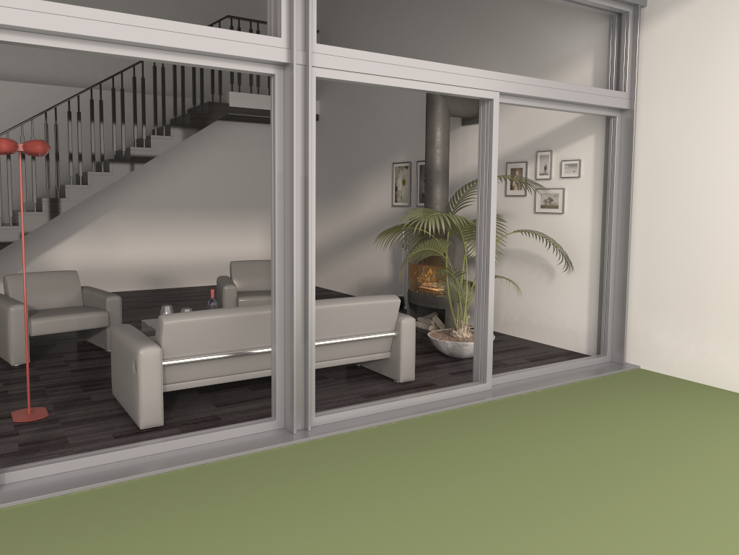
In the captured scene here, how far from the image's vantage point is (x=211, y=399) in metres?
4.57

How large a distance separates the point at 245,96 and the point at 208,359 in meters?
6.28

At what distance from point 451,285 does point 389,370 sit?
1.18 metres

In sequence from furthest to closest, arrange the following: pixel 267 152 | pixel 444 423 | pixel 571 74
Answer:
pixel 267 152 → pixel 571 74 → pixel 444 423

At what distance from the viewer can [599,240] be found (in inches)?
231

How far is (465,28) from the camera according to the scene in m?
7.28

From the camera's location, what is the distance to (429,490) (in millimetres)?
3181

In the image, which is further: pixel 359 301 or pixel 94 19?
pixel 359 301

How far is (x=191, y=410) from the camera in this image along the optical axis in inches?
171

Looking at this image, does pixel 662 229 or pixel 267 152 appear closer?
pixel 662 229

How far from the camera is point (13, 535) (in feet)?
8.94

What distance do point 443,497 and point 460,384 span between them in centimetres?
187

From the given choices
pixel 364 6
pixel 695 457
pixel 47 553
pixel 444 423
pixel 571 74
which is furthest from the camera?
pixel 364 6

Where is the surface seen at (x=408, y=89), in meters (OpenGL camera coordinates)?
(0.26, 1.08, -4.23)

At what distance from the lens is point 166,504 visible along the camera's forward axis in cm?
300

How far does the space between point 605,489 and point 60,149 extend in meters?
8.62

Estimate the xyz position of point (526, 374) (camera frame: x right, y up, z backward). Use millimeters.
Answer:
(1254, -974, -5111)

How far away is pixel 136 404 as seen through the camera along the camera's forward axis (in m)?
3.91

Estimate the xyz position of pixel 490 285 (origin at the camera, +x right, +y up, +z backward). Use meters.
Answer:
(0.89, -0.24, -4.72)

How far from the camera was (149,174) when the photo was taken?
9861 mm

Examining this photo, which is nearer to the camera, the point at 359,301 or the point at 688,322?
the point at 359,301

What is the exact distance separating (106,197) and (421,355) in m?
5.99

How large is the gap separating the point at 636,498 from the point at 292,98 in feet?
9.13
